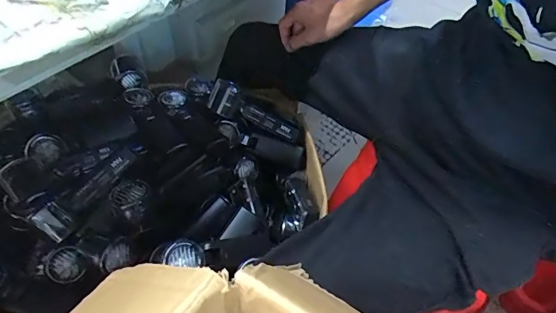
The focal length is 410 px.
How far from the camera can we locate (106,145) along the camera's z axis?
635 millimetres

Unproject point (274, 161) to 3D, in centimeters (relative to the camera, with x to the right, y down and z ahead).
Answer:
(-0.6, 0.8, 72.4)

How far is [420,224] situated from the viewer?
1.506 ft

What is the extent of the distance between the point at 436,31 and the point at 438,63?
67mm

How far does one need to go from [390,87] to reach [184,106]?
0.345 m

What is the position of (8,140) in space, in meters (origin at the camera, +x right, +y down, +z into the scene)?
(-0.399, -0.023, 0.610)

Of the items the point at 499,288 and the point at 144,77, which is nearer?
the point at 499,288

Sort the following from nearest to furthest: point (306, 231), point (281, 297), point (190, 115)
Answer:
1. point (281, 297)
2. point (306, 231)
3. point (190, 115)

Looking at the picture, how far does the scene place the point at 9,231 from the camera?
0.603 metres

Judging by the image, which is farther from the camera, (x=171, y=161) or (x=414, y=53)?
(x=171, y=161)

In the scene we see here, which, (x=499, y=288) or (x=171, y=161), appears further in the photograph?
(x=171, y=161)

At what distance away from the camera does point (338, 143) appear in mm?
1235

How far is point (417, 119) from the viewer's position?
0.506 m

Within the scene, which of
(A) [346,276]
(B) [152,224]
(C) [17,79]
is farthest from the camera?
(B) [152,224]

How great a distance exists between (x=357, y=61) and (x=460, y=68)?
0.162 metres

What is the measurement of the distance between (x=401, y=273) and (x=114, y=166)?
416mm

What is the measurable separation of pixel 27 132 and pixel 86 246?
0.232 m

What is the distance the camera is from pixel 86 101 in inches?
28.00

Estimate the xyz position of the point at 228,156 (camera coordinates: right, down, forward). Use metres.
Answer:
(-0.082, 0.000, 0.690)

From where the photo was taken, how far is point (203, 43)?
2.805 feet

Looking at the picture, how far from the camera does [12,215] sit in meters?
0.592

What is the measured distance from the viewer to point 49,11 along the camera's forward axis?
32.7cm

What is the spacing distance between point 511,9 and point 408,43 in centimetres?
27.5
